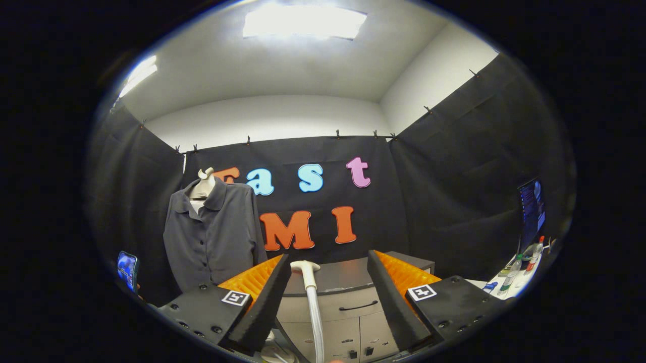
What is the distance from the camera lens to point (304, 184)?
4.433 feet

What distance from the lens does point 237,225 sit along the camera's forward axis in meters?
0.512

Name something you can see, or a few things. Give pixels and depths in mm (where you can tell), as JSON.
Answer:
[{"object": "pale dummy", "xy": [203, 184], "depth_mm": 567}, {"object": "grey cabinet", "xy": [348, 315]}, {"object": "white table", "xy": [497, 291]}, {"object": "phone", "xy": [126, 269]}, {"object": "steamer", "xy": [309, 282], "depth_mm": 392}, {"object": "shirt", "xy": [214, 237], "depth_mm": 471}]

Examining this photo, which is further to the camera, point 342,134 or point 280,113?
point 280,113

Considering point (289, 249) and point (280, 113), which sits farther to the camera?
point (280, 113)

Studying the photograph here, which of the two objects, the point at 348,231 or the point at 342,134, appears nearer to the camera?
the point at 348,231

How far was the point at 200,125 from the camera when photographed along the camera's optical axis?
204.0 centimetres

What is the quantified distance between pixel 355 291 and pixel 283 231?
2.938 feet

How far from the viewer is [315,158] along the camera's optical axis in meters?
1.466

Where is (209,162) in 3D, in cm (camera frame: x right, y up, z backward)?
(-117.1, 28.8, -130.3)

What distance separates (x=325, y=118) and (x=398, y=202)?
6.419 feet

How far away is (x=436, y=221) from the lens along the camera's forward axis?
1111 millimetres

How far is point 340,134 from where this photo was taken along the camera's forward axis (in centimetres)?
165.5

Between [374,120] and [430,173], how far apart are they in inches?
77.01

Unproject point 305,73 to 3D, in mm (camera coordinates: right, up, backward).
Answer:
(-378, 2196, -2091)

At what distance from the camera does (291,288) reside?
40.8 cm

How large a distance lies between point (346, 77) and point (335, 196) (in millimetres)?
2479

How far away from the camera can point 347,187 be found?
1.417 m
